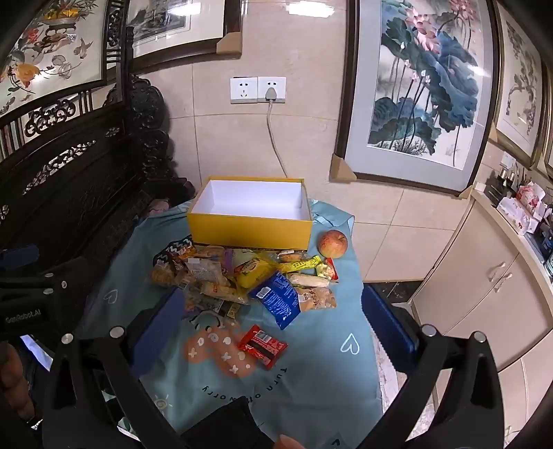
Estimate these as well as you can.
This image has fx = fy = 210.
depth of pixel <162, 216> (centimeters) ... 64.6
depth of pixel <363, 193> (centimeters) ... 76.2
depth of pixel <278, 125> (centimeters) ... 63.0
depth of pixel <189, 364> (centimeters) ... 32.8
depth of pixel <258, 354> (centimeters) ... 35.0
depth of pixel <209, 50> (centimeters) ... 44.1
